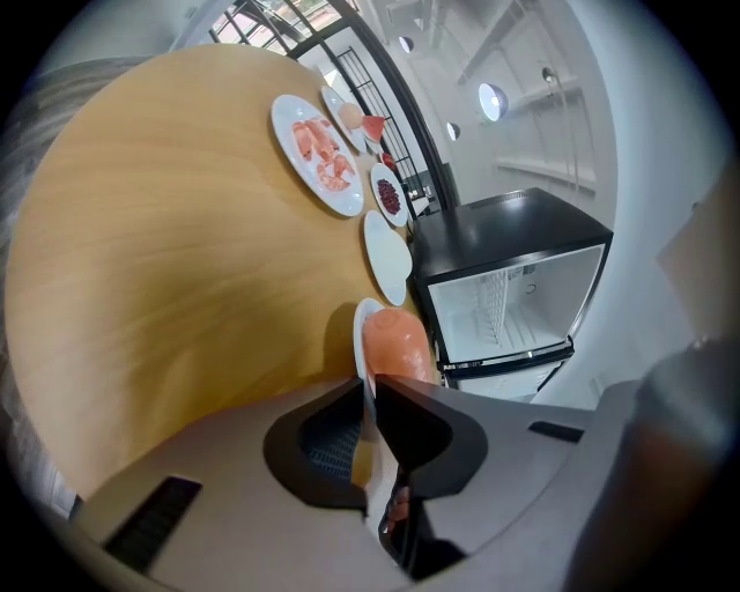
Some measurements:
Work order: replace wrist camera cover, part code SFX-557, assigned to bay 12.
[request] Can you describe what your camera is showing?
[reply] A gripper is over a round wooden table holding several white plates of food-like items, with an open black refrigerator beyond it.
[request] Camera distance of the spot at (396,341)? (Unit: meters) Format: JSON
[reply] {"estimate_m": 0.119}
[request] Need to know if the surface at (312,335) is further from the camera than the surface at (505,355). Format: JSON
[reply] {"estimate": false}
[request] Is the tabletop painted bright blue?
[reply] No, the tabletop is a light wood colour.
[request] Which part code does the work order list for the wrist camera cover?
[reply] The part code listed is SFX-557.
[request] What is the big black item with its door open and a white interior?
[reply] A refrigerator
